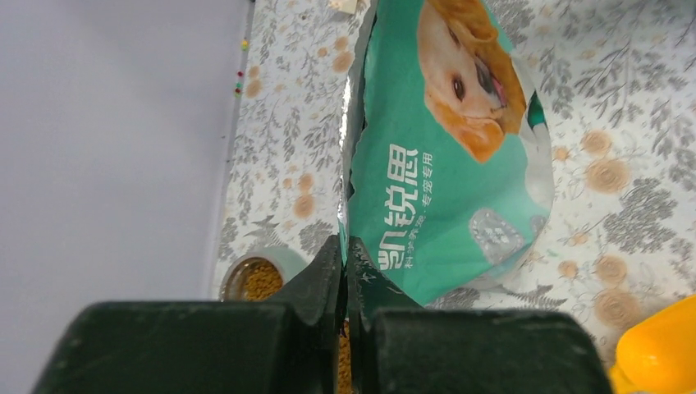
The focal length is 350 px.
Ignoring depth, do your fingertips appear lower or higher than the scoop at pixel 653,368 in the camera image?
Higher.
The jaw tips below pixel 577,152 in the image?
Yes.
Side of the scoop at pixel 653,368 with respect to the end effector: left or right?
Right.
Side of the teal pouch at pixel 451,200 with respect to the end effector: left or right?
Right.
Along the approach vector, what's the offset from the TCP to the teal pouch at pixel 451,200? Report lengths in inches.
1.8 in.
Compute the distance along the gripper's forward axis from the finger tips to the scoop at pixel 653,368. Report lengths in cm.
0.7 cm.
